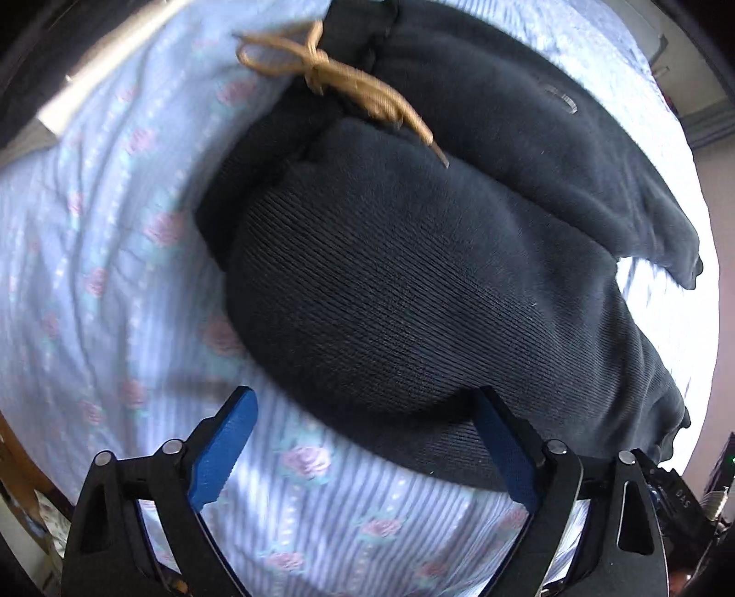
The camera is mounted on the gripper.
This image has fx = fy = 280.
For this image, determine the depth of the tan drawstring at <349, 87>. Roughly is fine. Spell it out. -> Seventy-eight millimetres.
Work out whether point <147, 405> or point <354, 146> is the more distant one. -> Point <147, 405>.
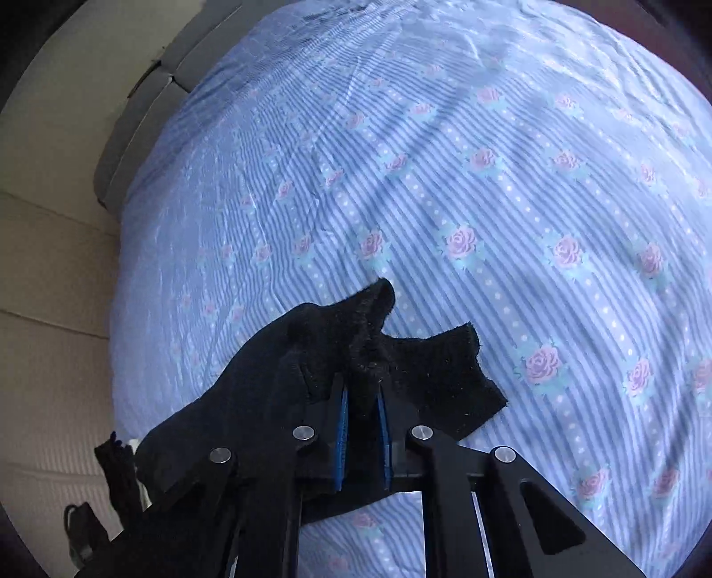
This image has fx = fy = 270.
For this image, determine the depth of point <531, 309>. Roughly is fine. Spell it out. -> One hundred thirty-one millimetres.
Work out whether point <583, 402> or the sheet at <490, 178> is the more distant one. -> The sheet at <490, 178>.
